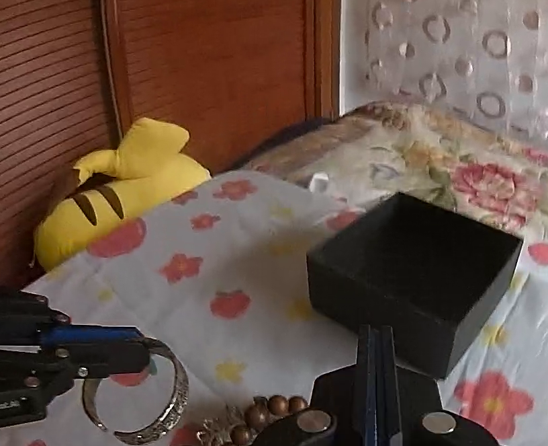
Estimate the true distance between the spot at column 258, row 382 and the spot at column 457, row 171. Use a full sentence.
Answer: A string stretched from the spot at column 258, row 382 to the spot at column 457, row 171 would measure 38.5 in.
So how far away from us is the spot at column 174, row 70 in this picture? Use a full sentence.
Answer: The camera's distance to the spot at column 174, row 70 comes out to 38.6 in.
Nearer to camera: the spot at column 457, row 171, or the spot at column 265, row 85? Use a full sentence.
Answer: When the spot at column 457, row 171 and the spot at column 265, row 85 are compared by distance to the camera, the closer is the spot at column 457, row 171.
